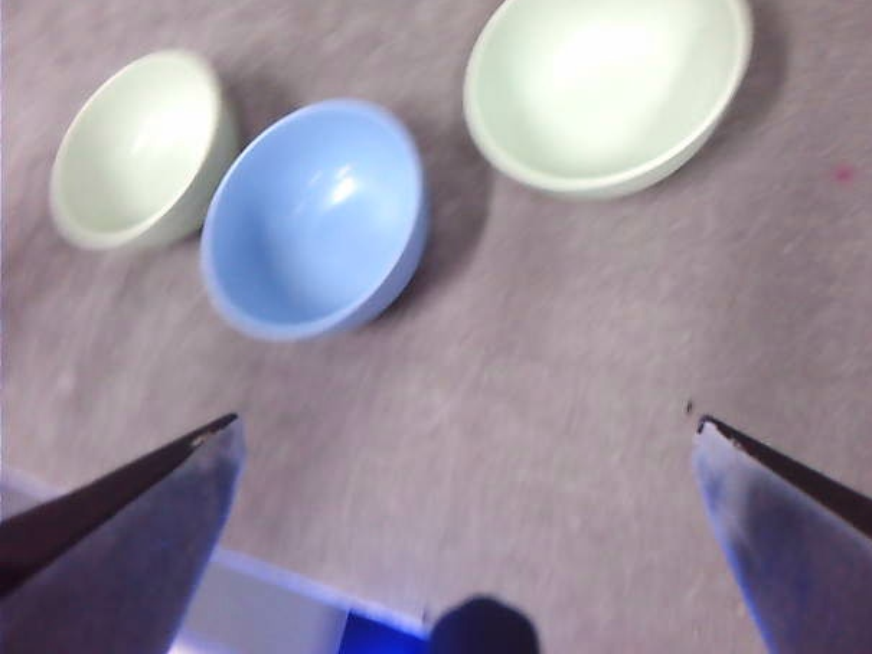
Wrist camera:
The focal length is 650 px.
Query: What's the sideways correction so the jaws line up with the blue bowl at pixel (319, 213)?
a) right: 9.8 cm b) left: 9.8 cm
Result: b
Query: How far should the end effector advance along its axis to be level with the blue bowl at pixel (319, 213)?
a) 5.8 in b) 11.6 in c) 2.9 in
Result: b
